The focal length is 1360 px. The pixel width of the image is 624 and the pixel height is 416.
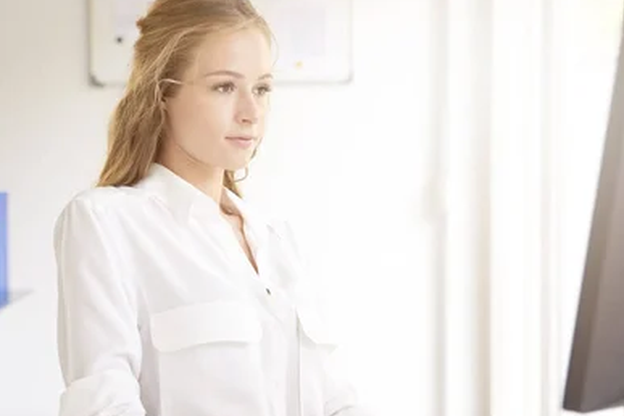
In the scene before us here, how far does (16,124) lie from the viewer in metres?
5.04

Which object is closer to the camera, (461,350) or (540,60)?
(540,60)

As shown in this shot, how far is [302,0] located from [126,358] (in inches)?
139

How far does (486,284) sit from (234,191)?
3068 millimetres

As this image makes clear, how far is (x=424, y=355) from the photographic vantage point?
5.08 metres

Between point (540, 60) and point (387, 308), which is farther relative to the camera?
point (387, 308)

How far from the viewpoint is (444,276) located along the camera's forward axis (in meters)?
5.03

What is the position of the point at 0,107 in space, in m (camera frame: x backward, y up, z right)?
(-5.04, 0.38, -1.16)

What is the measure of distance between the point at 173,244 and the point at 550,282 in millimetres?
2370

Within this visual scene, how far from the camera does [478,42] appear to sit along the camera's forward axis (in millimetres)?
4941

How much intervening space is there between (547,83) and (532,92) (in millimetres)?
296

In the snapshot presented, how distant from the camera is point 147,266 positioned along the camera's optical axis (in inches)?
66.7

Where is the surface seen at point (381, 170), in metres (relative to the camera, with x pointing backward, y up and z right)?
(-5.05, 0.14, 0.26)

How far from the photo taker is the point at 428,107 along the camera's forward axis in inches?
198

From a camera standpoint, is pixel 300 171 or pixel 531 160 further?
pixel 300 171

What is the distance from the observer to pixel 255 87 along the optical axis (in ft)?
5.84

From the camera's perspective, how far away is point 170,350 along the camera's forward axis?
1.66m

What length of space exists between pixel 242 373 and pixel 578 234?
7.46 ft

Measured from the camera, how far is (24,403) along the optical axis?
508 cm

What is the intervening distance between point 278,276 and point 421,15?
3327 mm

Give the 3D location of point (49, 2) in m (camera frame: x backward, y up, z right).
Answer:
(-5.01, 0.76, -0.98)
